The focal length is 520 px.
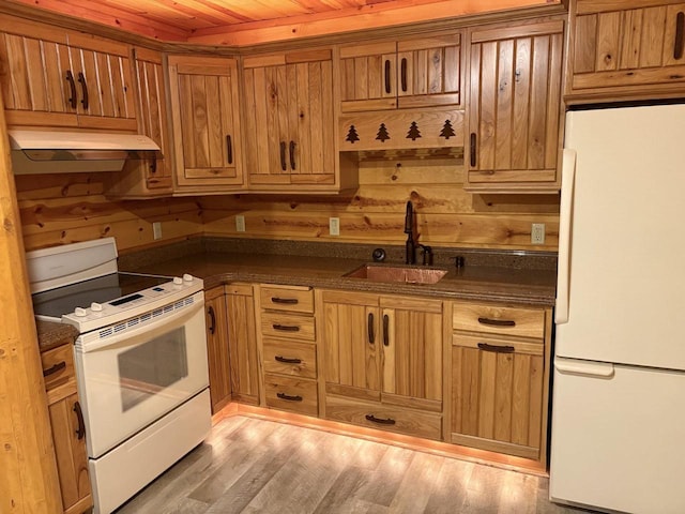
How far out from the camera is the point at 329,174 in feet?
9.61

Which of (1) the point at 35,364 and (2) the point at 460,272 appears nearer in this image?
(1) the point at 35,364

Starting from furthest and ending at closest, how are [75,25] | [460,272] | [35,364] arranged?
[460,272], [75,25], [35,364]

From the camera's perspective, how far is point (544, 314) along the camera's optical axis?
233 centimetres

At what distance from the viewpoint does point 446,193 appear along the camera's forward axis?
9.75ft

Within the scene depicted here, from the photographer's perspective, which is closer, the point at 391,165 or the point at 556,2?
the point at 556,2

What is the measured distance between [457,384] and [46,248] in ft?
7.04

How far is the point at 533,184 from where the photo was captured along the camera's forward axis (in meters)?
2.51

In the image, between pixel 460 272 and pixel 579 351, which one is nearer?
pixel 579 351

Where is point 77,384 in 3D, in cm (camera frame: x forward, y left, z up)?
(211, 108, -52)

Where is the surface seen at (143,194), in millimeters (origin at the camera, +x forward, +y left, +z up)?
(2791, 1069, 337)

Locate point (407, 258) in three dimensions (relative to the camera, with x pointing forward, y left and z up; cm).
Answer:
(302, -38, -1)

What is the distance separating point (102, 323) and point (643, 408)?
2.20m

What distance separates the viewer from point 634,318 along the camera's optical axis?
6.55 feet

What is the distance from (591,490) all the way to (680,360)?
68 cm

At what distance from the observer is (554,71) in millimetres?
2371

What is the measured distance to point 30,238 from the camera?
99.3 inches

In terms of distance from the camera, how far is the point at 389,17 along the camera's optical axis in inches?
116

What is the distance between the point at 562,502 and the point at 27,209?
9.24 ft

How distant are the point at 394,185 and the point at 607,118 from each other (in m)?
1.35

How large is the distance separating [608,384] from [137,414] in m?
2.02

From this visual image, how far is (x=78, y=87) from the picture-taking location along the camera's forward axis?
2.38m

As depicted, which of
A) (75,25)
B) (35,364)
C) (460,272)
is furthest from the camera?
(460,272)
